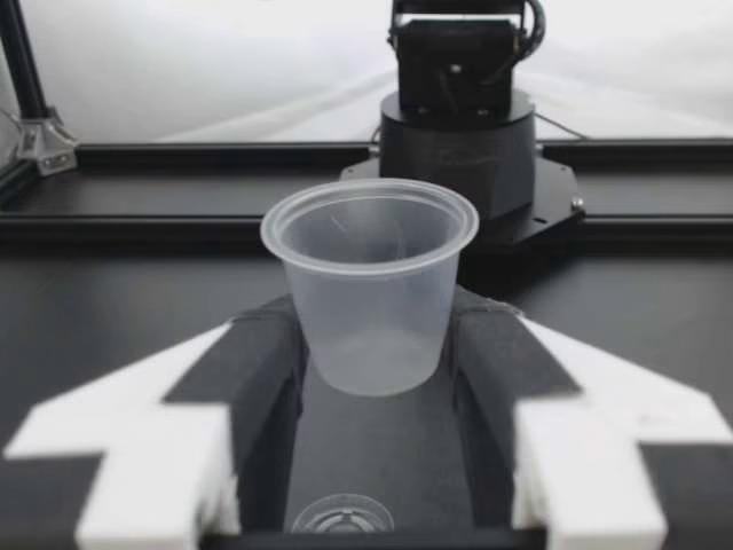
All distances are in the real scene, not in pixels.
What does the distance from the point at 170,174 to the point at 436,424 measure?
0.460 m

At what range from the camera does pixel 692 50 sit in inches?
31.55

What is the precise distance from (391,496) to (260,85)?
649 mm

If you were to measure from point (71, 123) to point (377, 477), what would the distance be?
2.112 ft

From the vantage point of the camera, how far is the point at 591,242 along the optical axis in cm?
56.2

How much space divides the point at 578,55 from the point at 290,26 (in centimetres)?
34.0

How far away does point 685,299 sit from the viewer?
19.08 inches

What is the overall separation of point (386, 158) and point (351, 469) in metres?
0.274

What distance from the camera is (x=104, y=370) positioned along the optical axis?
0.442 meters

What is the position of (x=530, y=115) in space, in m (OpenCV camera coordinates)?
(0.106, -0.117, 0.546)

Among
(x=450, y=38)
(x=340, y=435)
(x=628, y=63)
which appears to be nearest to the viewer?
(x=340, y=435)

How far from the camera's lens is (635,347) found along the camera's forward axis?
1.439ft

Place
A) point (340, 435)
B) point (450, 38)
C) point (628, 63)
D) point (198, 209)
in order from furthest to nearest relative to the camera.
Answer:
point (628, 63) → point (198, 209) → point (450, 38) → point (340, 435)

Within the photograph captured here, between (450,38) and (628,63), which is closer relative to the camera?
(450,38)

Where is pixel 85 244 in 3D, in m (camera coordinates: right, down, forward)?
(-0.246, -0.021, 0.590)

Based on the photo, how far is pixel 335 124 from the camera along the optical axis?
3.042 ft

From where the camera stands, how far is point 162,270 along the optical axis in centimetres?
54.5

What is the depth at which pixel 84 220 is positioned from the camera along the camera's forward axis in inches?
23.32

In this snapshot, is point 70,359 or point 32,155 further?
point 32,155

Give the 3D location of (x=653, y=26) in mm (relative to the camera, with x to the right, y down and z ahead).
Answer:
(291, -270, 805)

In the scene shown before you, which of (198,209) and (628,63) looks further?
(628,63)

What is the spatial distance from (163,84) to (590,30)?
49.4 centimetres

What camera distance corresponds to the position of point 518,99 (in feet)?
1.884
